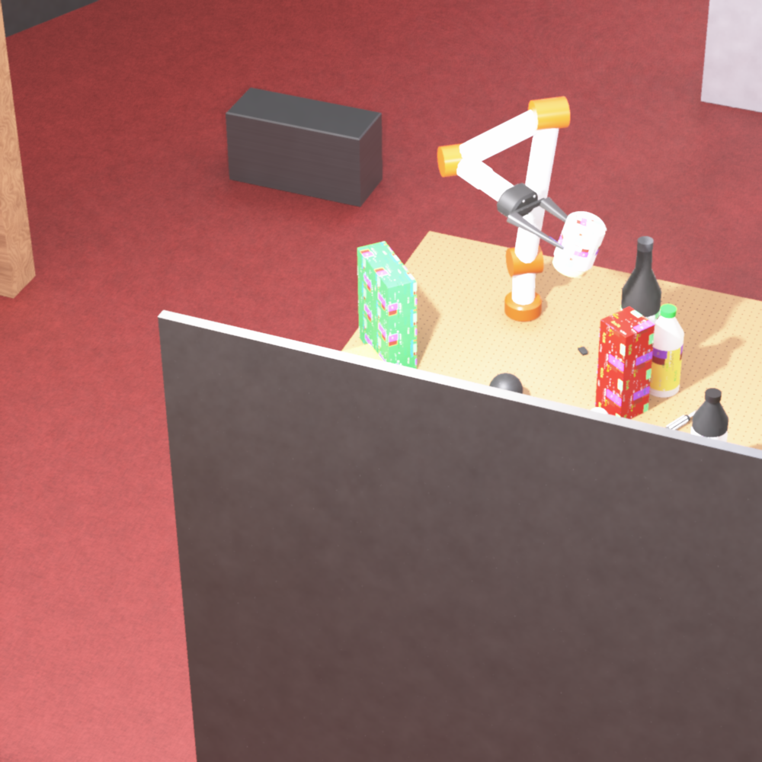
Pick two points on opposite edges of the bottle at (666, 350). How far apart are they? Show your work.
Physical size ≈ 5.6 cm
Endpoints: (653, 349), (682, 352)
Size in the image = √((682 - 653)² + (352 - 349)²) = 29 px
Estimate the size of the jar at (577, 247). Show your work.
Physical size ≈ 11.9 cm
Endpoints: (567, 275), (590, 214)
Size in the image = √((590 - 567)² + (275 - 214)²) = 65 px
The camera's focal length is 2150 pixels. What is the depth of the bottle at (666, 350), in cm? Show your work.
Distance from the camera = focal length × physical size / size in the image = 2150 × 5.6 / 29 = 415.2 cm
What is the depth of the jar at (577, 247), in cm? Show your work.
Distance from the camera = focal length × physical size / size in the image = 2150 × 11.9 / 65 = 393.6 cm
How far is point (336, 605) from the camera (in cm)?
368.4
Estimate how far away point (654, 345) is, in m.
4.098
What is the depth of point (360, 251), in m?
4.189
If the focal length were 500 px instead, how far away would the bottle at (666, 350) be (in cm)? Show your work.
Distance from the camera = focal length × physical size / size in the image = 500 × 5.6 / 29 = 96.6 cm
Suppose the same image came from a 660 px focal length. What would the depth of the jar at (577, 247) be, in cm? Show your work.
Distance from the camera = focal length × physical size / size in the image = 660 × 11.9 / 65 = 120.8 cm
